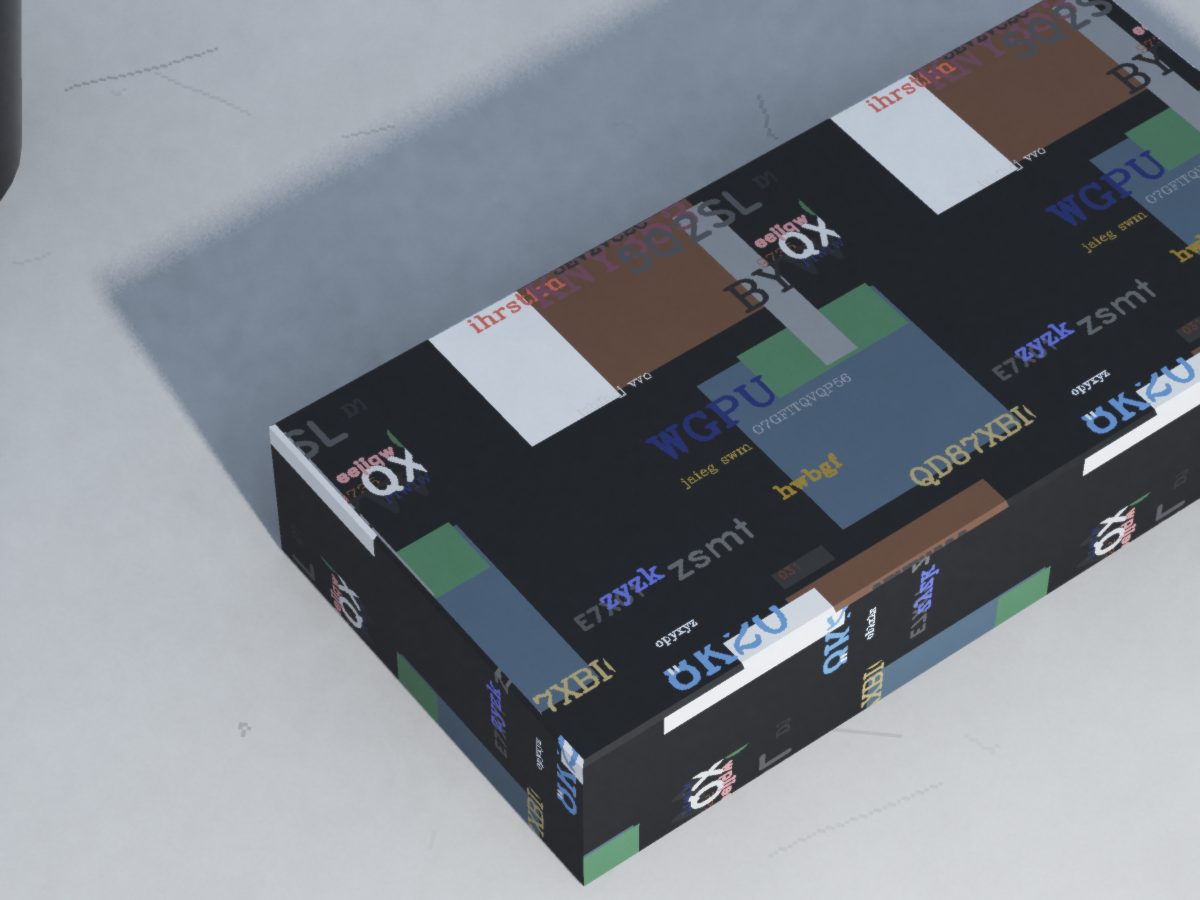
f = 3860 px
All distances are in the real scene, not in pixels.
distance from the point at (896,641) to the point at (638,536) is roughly 48 mm
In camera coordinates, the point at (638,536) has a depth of 630 mm.
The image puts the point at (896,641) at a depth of 641 mm.
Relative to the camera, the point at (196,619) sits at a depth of 663 mm.
